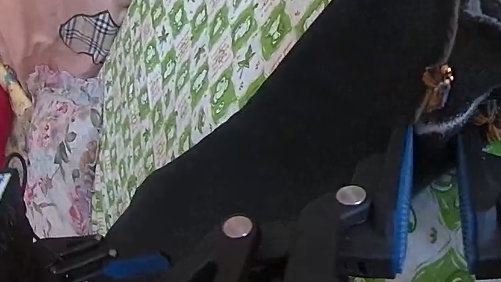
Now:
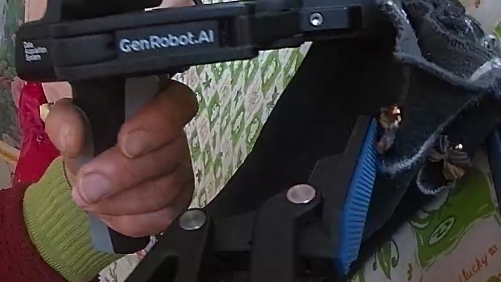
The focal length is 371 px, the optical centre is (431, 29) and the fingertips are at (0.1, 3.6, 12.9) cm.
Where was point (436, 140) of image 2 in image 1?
[483, 103]
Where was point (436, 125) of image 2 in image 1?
[488, 88]
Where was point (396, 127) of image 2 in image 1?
[447, 86]
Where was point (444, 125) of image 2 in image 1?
[494, 89]
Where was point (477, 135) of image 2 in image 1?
out of view
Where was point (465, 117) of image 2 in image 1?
out of view
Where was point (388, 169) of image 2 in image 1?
[435, 128]
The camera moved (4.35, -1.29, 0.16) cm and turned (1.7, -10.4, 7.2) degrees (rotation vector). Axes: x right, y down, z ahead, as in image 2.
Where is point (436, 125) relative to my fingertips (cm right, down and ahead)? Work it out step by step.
Same point in image 1: (488, 88)
Lens distortion: small
Without the rotation = (488, 88) rotated by (-1.7, 10.4, -7.2) degrees = (568, 90)
Shift in x = 568 - 436 = 132 px
Pixels from centre = 568 - 431 = 137 px
Depth = (focal length · move right - pixels from centre · move ahead) / shift = (371 · 4.35 - 137 · 0.16) / 132 = (1613.85 - 21.92) / 132 = 1591.93 / 132 = 12.1 cm
Right of the camera = (x - centre x) · depth / focal length = (436 - 431) · 12.1 / 371 = 0.2 cm
Down from the camera = (y - centre y) · depth / focal length = (125 - 29) · 12.1 / 371 = 3.1 cm
From the fingertips = (right, down, depth) - fingertips = (0.2, 3.1, 12.1) - (0.1, 3.6, 12.9) = (0.1, -0.5, -0.8) cm
Would the fingertips close on that exact spot? yes
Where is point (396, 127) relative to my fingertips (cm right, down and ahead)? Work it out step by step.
Same point in image 1: (447, 86)
Lens distortion: small
Without the rotation = (447, 86) rotated by (-1.7, 10.4, -7.2) degrees = (524, 92)
Shift in x = 524 - 396 = 128 px
Pixels from centre = 524 - 431 = 93 px
Depth = (focal length · move right - pixels from centre · move ahead) / shift = (371 · 4.35 - 93 · 0.16) / 128 = (1613.85 - 14.88) / 128 = 1598.97 / 128 = 12.5 cm
Right of the camera = (x - centre x) · depth / focal length = (396 - 431) · 12.5 / 371 = -1.2 cm
Down from the camera = (y - centre y) · depth / focal length = (127 - 29) · 12.5 / 371 = 3.3 cm
From the fingertips = (right, down, depth) - fingertips = (-1.2, 3.3, 12.5) - (0.1, 3.6, 12.9) = (-1.3, -0.3, -0.4) cm
Would the fingertips close on that exact spot? yes
